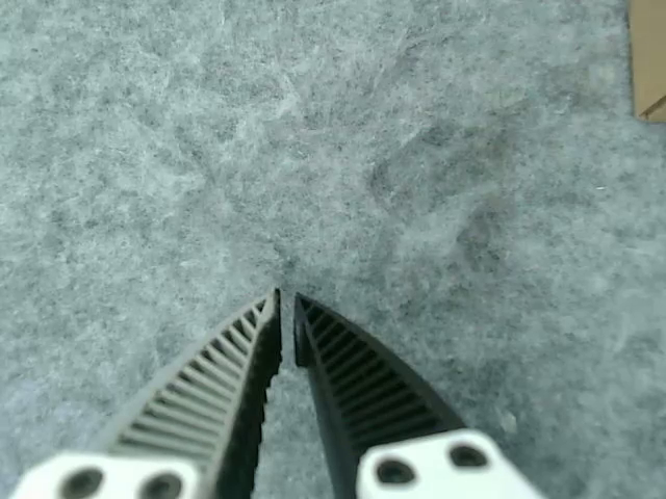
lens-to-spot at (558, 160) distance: 15.1 centimeters.
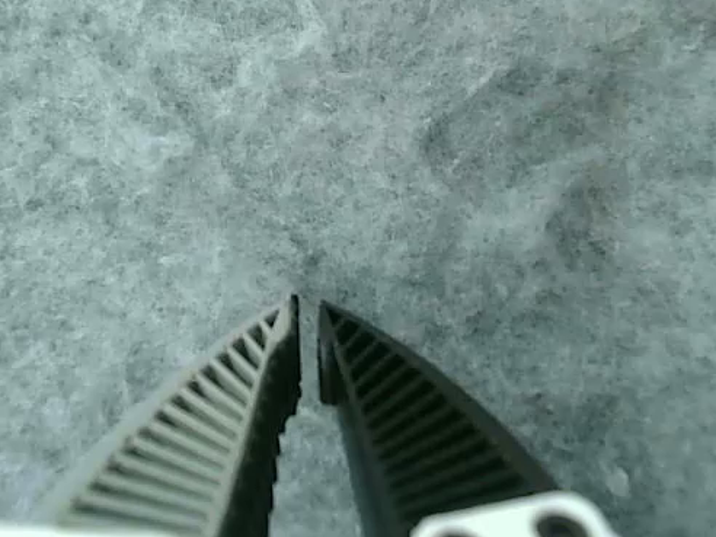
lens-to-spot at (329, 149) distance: 14.9 centimeters.
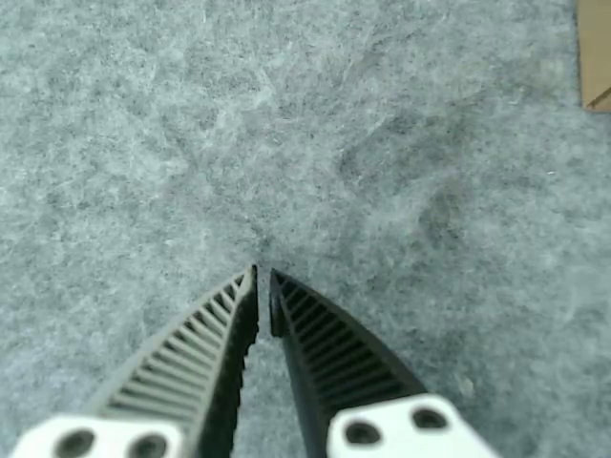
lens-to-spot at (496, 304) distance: 13.9 centimeters.
